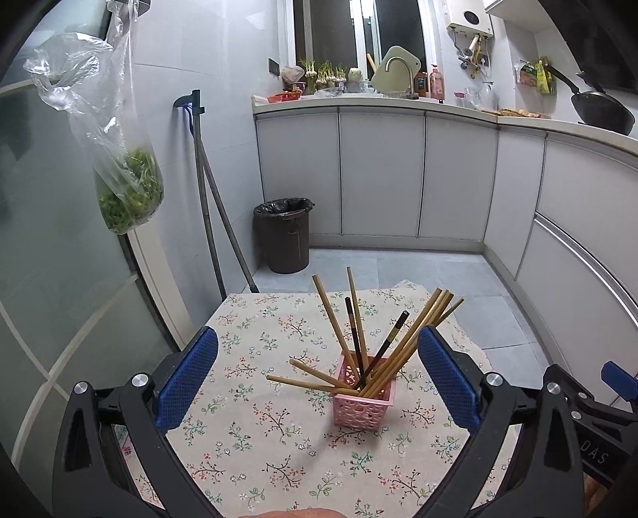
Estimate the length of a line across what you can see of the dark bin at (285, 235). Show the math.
Physical span ~ 37.0 cm
Edge pixels: (283, 198), (283, 274)
Span in the image = 274 - 198 = 76 px
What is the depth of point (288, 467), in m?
0.244
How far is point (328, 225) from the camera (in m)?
1.269
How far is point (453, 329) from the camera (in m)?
0.454
